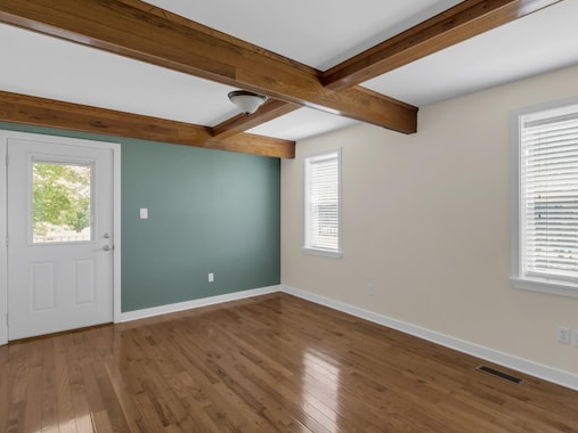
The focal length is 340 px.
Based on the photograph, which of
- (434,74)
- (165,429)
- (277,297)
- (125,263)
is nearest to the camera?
(165,429)

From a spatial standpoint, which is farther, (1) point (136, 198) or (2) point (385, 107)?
(1) point (136, 198)

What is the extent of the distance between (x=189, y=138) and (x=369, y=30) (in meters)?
3.02

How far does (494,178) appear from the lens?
2.98 metres

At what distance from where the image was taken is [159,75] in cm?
289

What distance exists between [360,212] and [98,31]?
3.28 m

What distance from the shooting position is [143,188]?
448cm

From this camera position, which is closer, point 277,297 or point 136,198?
point 136,198

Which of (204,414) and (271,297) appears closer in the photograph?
(204,414)

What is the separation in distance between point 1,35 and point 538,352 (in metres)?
4.53

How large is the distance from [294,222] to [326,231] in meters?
0.69

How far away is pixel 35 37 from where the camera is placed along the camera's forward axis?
229 cm

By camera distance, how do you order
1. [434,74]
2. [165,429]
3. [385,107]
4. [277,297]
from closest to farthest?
[165,429], [434,74], [385,107], [277,297]

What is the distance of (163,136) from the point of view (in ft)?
14.3

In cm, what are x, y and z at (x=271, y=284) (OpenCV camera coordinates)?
(-27, 112, 574)

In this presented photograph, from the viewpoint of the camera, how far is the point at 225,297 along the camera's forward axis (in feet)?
17.0

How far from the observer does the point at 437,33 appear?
1934 mm

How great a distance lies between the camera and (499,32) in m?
2.06

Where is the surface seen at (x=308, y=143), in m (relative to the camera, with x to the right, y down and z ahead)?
(0.30, -1.12, 5.19)

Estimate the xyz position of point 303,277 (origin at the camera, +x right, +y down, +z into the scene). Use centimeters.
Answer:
(24, 94, 535)

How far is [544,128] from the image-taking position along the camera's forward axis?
2.71 m

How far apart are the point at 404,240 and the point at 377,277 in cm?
60

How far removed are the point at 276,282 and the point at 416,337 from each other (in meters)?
2.69
